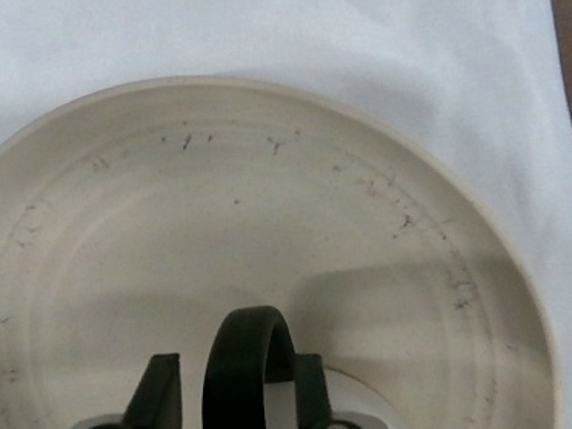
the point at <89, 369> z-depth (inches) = 9.3
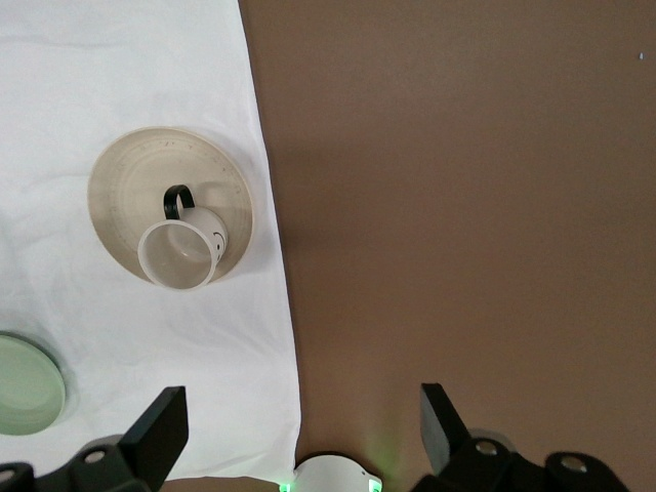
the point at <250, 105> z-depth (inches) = 20.1
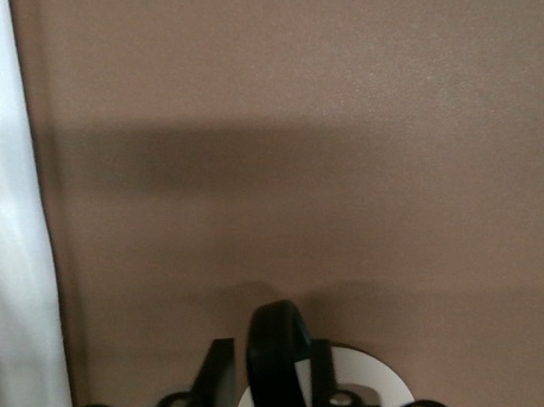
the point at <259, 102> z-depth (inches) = 7.7
